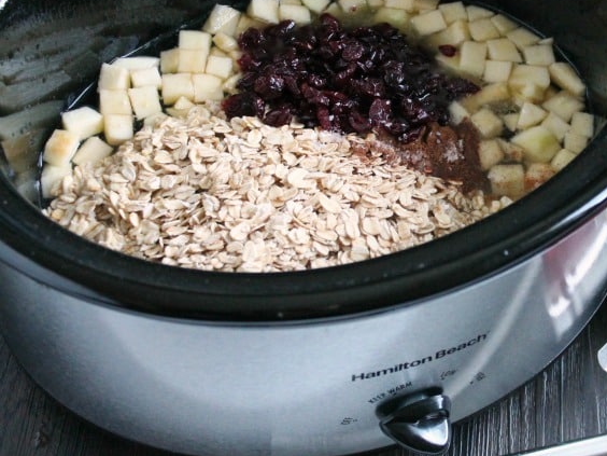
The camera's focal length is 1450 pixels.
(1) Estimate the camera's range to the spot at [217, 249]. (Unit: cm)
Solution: That's 70.7 cm.
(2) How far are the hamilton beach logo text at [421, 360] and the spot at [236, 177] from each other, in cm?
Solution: Roughly 15.0 cm in a straight line.
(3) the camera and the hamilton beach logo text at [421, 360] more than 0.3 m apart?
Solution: yep
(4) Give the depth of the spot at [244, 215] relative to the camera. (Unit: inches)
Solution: I'd estimate 28.4 in.
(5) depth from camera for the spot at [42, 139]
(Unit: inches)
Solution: It's 32.0 in away.
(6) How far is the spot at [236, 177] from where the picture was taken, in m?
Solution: Maybe 0.746 m.
